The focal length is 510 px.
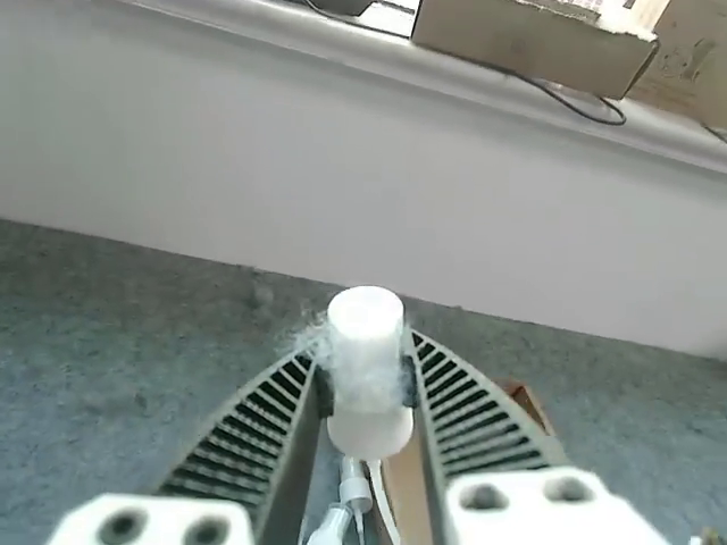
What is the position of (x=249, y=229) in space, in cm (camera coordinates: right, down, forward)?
(-11.5, -4.3, 52.3)

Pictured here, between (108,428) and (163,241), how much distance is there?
219 millimetres

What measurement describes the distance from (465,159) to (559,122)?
3.61 inches

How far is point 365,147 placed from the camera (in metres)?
0.475

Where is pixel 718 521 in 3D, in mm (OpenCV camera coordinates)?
(308, 216, 439)

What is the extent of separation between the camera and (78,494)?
32.1 cm

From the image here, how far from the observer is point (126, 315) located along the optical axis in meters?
0.447

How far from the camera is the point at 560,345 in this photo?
58.5 centimetres

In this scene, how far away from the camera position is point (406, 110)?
1.489 feet

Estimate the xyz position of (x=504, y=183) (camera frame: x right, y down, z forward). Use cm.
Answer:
(13.9, -8.7, 50.2)

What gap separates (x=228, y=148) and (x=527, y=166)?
281 millimetres

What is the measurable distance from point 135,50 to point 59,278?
209 millimetres

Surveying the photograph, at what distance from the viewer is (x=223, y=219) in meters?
0.515

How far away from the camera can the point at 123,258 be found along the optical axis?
50.3 cm

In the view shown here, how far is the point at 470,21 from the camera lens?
0.373m

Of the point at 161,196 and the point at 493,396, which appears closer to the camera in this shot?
the point at 493,396

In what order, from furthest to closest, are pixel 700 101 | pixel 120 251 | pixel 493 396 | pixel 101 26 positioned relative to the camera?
pixel 120 251
pixel 700 101
pixel 101 26
pixel 493 396

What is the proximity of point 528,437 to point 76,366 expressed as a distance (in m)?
0.393

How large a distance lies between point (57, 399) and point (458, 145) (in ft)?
1.267

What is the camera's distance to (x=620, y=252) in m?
0.556

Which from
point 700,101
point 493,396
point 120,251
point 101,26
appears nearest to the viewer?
point 493,396

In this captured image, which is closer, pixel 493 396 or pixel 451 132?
pixel 493 396

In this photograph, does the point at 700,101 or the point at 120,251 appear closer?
the point at 700,101
